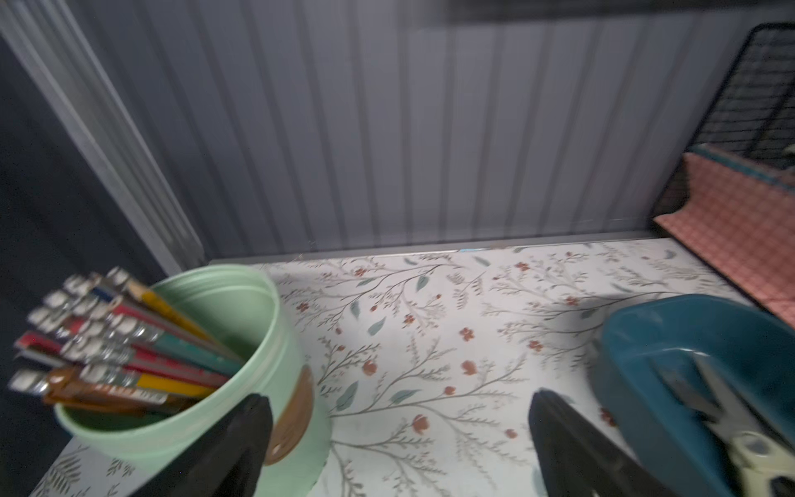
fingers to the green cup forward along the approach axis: 110 millimeters
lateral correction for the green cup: Left
